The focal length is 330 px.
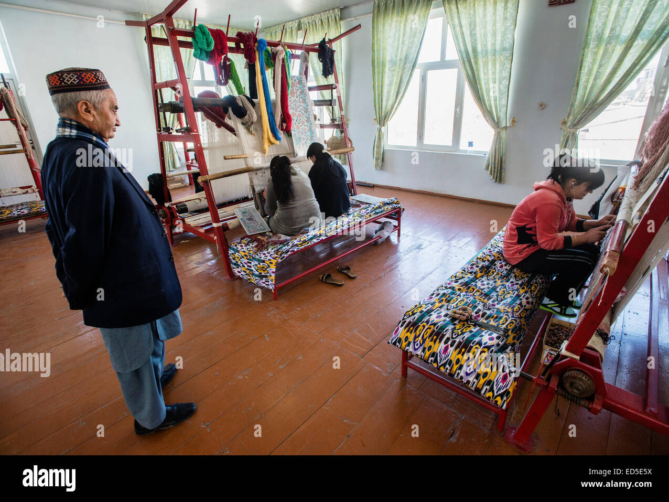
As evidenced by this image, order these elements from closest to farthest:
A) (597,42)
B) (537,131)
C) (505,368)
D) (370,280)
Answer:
(505,368) → (370,280) → (597,42) → (537,131)

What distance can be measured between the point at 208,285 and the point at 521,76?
4.52 m

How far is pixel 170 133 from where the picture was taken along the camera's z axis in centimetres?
297

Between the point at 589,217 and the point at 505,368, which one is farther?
the point at 589,217

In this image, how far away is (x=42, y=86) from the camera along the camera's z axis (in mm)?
5035

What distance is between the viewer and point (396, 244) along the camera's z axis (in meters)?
3.61

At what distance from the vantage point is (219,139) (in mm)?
3063

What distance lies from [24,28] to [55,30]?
0.37m

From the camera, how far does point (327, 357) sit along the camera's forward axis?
201cm

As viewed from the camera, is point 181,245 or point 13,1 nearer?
point 181,245

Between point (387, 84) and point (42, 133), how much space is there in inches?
216

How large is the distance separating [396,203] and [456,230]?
88 cm

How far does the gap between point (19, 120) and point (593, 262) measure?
6130mm

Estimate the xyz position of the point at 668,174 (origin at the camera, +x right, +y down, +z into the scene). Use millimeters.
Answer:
(1016, -233, 997)

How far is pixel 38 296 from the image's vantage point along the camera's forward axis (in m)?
2.80

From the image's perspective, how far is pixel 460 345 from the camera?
1486 mm

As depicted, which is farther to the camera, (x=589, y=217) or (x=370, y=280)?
(x=589, y=217)

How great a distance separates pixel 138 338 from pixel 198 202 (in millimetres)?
3021

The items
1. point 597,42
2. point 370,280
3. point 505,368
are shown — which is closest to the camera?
point 505,368

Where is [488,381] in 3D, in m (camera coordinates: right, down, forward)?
(0.65, 0.55, 1.39)

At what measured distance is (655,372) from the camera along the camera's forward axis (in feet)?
4.64

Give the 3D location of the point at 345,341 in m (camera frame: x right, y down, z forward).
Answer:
(0.07, 0.59, 2.13)

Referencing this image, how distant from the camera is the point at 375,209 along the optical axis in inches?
136
